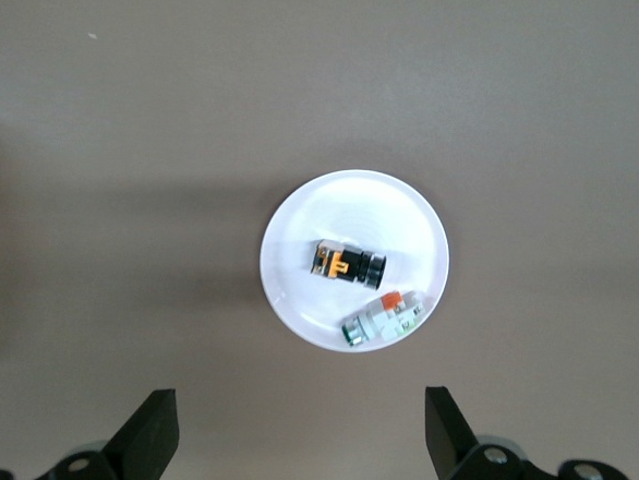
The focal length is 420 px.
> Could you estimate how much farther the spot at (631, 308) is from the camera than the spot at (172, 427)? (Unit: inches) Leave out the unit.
11.4
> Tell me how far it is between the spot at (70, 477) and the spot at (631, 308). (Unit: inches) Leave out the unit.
20.3
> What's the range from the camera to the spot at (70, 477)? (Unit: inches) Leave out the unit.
3.9
